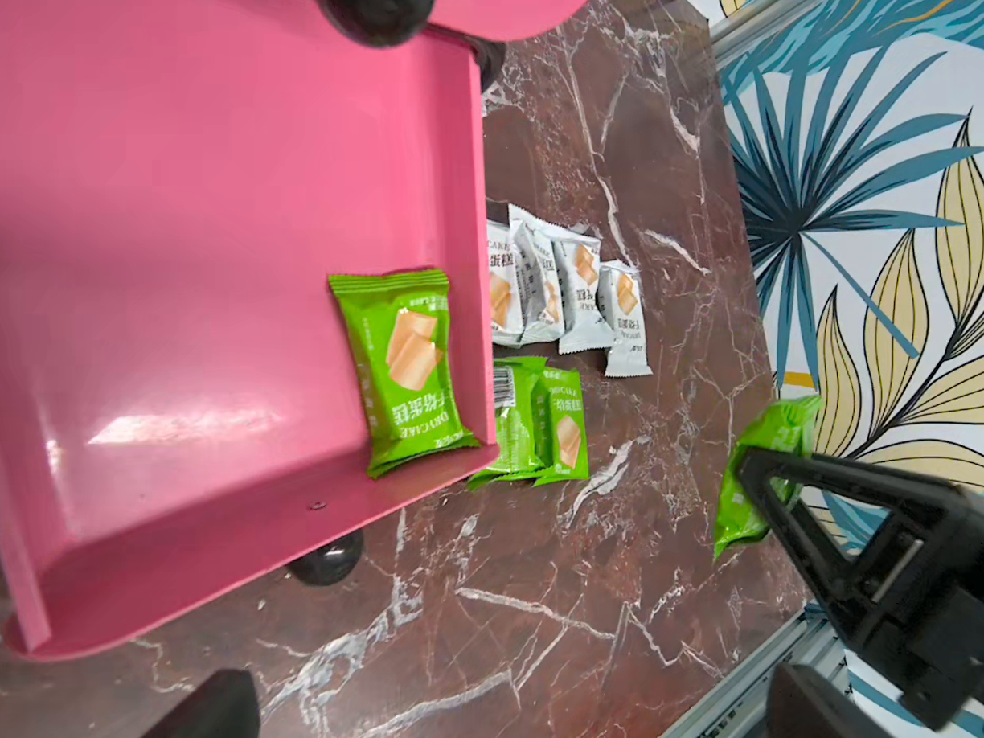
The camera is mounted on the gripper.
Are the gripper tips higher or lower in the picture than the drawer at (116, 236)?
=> In the picture, the gripper tips appear lower than the drawer at (116, 236).
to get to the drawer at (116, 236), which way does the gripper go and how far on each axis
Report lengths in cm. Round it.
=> From the current fingertip position, the drawer is reached by moving 12 cm left, 5 cm up and 10 cm forward.
